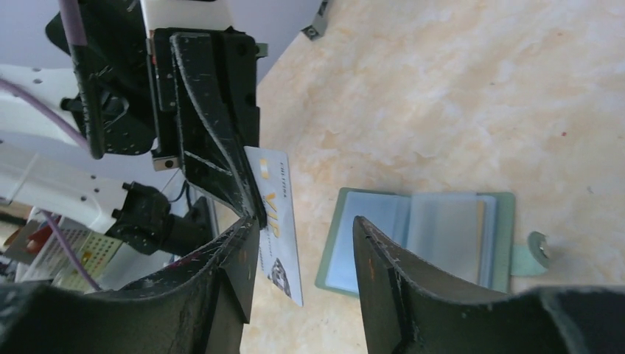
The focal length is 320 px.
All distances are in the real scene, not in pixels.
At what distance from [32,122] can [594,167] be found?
0.52 metres

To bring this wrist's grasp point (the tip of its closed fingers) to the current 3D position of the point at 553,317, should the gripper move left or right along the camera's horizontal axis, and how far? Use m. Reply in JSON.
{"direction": "right", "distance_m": 0.029}

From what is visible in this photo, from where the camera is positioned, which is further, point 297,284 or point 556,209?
point 556,209

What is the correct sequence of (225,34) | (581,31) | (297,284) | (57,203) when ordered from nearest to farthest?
(297,284) < (225,34) < (581,31) < (57,203)

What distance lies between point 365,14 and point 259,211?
0.44 meters

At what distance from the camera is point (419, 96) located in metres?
0.35

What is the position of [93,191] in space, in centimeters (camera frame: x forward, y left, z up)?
(42.3, 29.3, -1.6)

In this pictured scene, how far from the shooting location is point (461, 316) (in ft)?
0.15

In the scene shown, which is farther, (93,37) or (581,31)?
(581,31)

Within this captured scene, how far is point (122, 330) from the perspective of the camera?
0.05 m

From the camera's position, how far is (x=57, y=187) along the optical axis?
395 mm

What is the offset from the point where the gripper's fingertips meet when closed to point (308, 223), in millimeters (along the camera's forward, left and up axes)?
(240, 1, -34)

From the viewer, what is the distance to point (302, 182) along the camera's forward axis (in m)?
0.43

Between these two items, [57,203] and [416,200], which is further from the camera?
[57,203]

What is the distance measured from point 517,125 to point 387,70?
0.19 metres

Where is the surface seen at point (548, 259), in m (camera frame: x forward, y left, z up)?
(0.209, -0.157, -0.053)

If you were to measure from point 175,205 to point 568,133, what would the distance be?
701mm

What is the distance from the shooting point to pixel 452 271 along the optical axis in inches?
9.75

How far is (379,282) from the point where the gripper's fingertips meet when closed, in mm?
60

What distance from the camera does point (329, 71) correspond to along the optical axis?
50.4 cm

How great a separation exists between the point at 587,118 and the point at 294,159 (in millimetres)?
332

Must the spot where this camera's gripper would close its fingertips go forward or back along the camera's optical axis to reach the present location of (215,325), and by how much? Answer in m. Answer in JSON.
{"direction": "back", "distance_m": 0.066}

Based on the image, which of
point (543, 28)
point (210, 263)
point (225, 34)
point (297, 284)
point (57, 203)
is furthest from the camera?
point (57, 203)

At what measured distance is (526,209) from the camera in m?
0.23

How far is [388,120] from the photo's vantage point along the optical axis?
0.37 m

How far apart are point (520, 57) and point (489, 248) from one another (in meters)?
0.18

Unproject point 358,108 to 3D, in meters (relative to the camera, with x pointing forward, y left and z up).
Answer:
(0.416, -0.060, 0.092)
